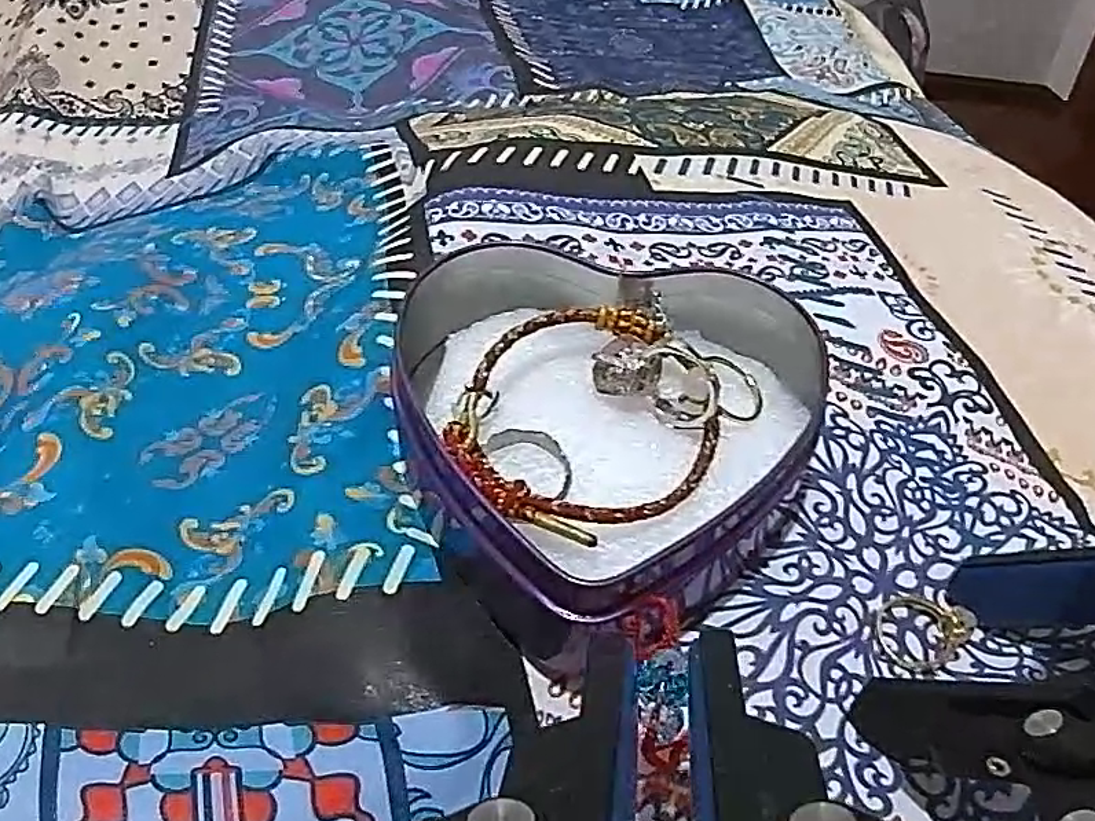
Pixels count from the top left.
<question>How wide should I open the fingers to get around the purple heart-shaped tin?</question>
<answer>around 8.5 cm</answer>
